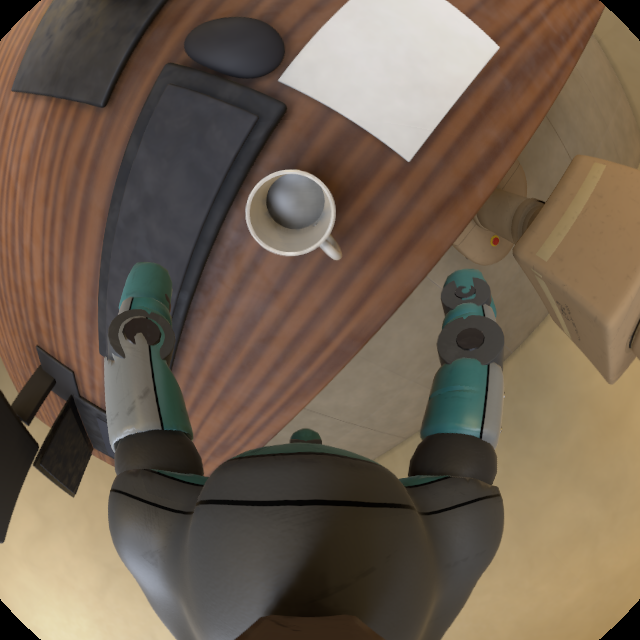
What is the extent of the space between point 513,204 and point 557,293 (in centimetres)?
38.7

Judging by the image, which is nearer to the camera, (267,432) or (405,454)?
(267,432)

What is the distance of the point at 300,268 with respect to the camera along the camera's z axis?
14.40 inches

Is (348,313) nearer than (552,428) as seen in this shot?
Yes

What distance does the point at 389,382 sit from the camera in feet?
5.32

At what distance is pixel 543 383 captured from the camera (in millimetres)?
1215

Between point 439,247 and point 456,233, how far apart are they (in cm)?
3.6

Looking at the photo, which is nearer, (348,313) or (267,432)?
(348,313)

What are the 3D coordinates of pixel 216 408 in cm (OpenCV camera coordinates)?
(-24.8, 21.2, 55.5)

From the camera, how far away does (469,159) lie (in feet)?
0.89

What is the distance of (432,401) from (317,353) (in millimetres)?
398

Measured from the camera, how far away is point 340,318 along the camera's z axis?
418 mm

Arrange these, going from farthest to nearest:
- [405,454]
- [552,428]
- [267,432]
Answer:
[405,454] > [552,428] > [267,432]

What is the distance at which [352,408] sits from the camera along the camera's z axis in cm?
176.9

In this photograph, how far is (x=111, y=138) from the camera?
22.0 cm

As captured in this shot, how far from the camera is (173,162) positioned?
240 mm

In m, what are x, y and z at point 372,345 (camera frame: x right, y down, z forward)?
(0.298, 0.145, 1.430)

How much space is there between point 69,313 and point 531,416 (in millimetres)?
2228

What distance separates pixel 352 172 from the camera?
11.40 inches

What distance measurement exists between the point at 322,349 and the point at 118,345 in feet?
1.33

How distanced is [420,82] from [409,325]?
1.25m

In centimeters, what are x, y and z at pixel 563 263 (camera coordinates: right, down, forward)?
(42.1, -9.8, 29.2)

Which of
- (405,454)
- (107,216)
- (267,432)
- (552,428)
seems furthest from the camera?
(405,454)
